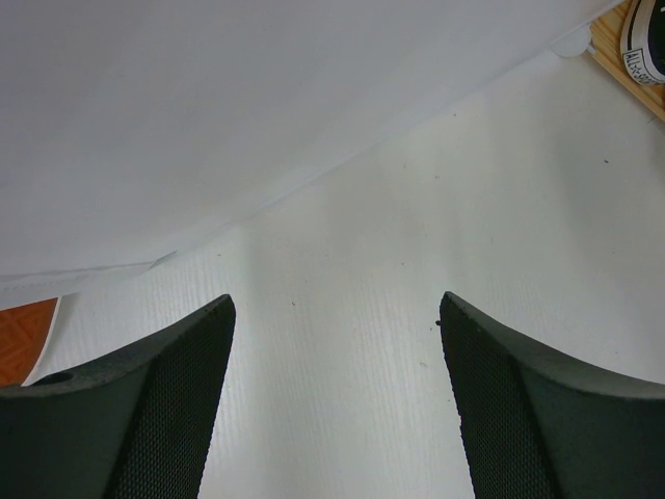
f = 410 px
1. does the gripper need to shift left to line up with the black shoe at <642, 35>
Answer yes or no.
No.
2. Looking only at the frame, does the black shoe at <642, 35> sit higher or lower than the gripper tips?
Higher.
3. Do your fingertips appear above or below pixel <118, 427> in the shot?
Above.
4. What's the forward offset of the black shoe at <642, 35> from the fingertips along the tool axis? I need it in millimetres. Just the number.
269
